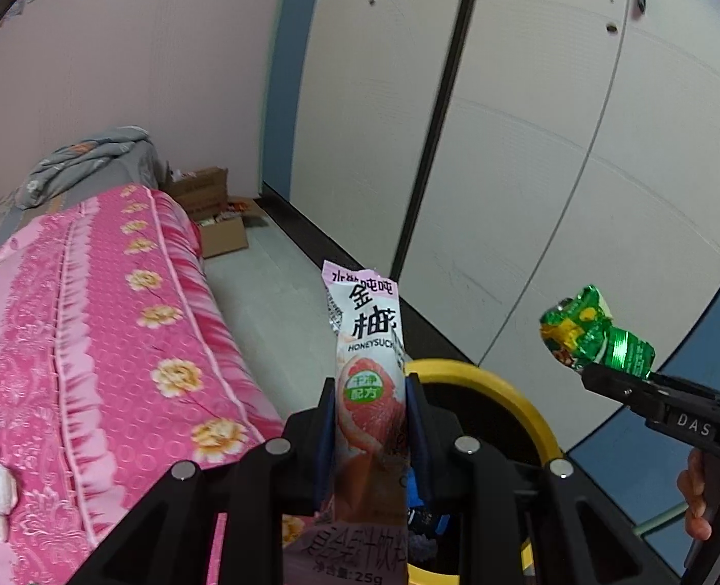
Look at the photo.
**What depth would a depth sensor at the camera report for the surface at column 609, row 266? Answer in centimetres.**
47.3

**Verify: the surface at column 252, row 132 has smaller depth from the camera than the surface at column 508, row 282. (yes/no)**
no

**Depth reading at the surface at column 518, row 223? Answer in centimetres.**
62.3

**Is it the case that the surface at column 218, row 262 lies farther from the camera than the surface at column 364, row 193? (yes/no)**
yes

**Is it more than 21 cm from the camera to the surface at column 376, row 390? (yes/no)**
no

